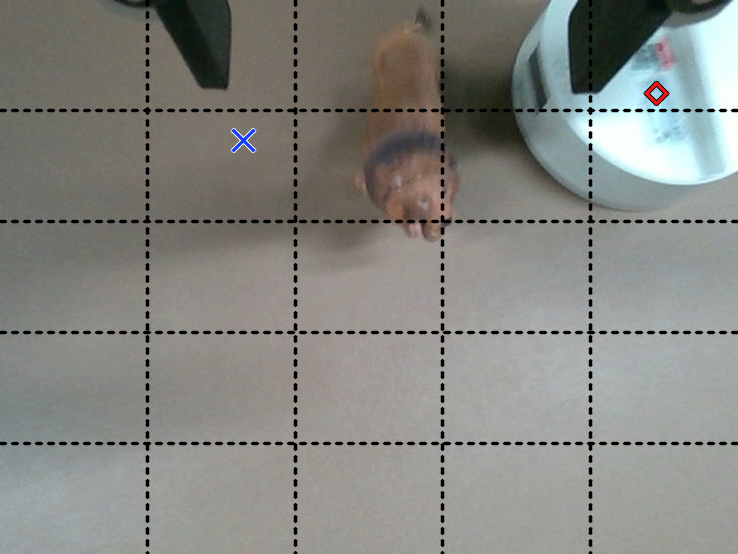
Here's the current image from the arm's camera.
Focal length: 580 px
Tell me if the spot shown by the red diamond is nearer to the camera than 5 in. No
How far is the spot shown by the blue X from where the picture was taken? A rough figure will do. 10 in
